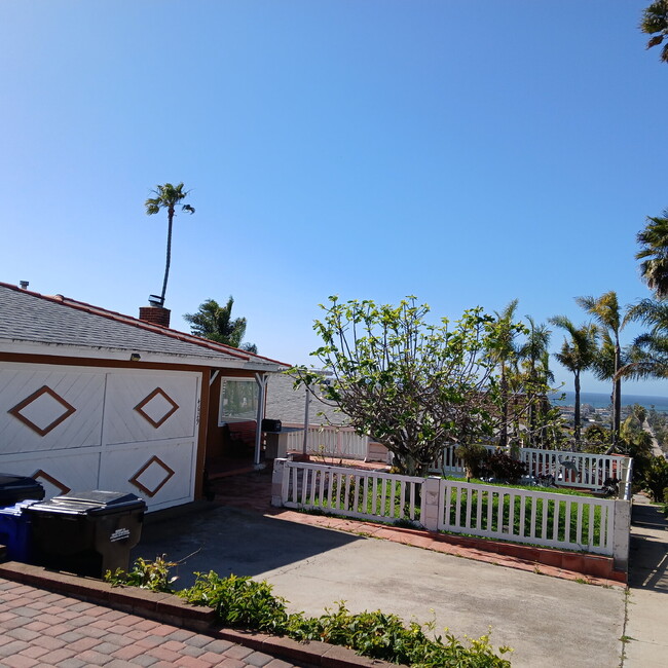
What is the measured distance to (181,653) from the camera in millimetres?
3994

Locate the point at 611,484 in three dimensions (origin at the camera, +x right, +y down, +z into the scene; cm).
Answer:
(645, 349, 1370)

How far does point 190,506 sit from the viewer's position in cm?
994

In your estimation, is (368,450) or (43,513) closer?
(43,513)

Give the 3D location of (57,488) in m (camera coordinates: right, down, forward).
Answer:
(-3.64, 2.03, 7.75)

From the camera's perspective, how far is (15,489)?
18.9ft

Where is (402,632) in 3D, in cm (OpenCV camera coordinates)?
(48, 209, 413)

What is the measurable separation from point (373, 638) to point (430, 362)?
7076 millimetres

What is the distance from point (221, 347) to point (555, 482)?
8.53 m

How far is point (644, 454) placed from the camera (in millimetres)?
22578

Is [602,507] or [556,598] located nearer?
[556,598]

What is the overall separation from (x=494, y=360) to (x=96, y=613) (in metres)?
8.61

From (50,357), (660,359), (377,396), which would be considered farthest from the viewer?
(660,359)

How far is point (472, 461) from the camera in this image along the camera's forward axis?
532 inches

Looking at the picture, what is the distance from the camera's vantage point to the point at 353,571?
6.94m

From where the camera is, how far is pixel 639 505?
53.6 feet

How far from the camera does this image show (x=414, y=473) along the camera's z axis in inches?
421

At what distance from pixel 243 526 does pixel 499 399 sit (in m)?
5.22

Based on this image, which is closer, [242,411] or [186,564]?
[186,564]

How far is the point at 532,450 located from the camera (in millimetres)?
14352

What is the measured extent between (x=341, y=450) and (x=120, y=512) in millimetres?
12690

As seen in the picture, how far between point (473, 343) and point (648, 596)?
461 cm

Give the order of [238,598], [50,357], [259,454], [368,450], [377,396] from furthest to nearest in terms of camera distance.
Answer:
[368,450]
[259,454]
[377,396]
[50,357]
[238,598]
